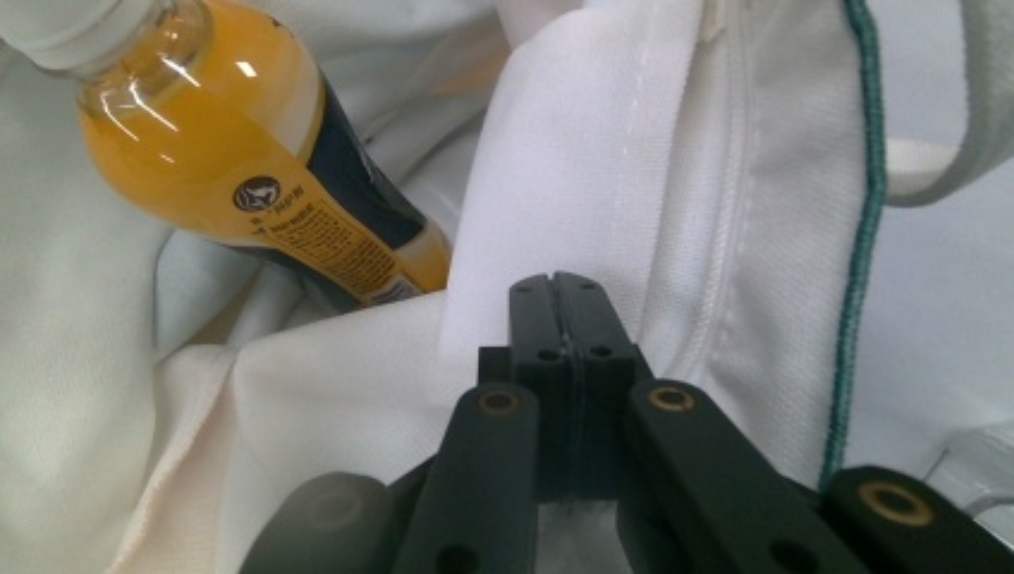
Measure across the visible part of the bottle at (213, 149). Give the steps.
Real size ~ 5.3 cm
Endpoints: (139, 204), (318, 72)
Size in the image = sqrt((318 - 139)**2 + (204 - 72)**2) = 222 px
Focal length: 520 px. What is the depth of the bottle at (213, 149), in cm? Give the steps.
Depth = focal length * real size / size in the image = 520 * 5.3 / 222 = 12.4 cm
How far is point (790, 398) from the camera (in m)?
0.092
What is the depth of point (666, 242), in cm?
10.4
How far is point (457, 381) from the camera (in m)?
0.130
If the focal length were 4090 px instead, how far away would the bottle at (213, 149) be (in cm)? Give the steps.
Depth = focal length * real size / size in the image = 4090 * 5.3 / 222 = 97.6 cm
